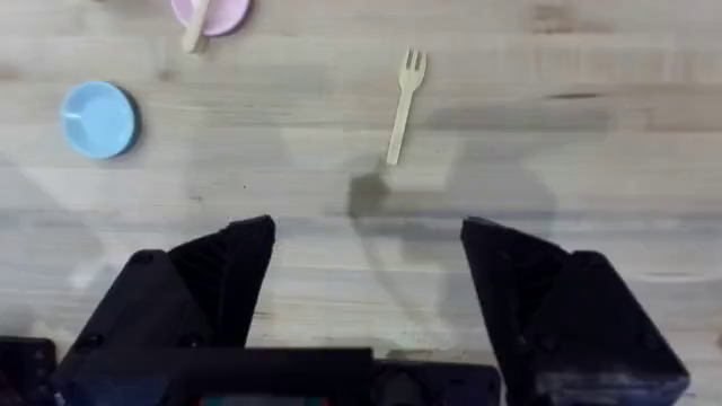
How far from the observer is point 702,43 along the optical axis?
0.38 metres

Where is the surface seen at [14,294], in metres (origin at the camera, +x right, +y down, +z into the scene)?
(-0.401, 0.112, 0.469)

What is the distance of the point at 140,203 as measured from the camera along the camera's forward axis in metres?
0.44

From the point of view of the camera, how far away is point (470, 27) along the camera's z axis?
39.1 cm

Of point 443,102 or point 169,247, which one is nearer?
point 443,102

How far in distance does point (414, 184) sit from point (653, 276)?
250 mm

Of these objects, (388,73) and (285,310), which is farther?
(285,310)

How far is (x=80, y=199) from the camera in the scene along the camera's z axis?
447mm

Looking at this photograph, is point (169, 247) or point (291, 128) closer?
point (291, 128)

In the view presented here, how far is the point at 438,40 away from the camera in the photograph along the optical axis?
15.55 inches

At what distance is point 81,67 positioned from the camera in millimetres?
429

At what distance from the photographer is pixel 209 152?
42.8 centimetres

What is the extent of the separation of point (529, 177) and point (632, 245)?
0.12 meters

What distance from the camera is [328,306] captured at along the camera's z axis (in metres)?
0.44

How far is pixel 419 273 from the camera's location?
42.4 cm

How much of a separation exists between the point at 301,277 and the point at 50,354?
0.31m

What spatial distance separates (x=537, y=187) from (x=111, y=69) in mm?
449

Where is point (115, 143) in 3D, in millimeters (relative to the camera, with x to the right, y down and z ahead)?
(-260, -55, 428)

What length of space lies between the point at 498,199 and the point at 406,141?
0.11 meters

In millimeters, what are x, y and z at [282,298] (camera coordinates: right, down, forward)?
(-89, 108, 441)

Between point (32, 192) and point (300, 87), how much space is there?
0.32 meters
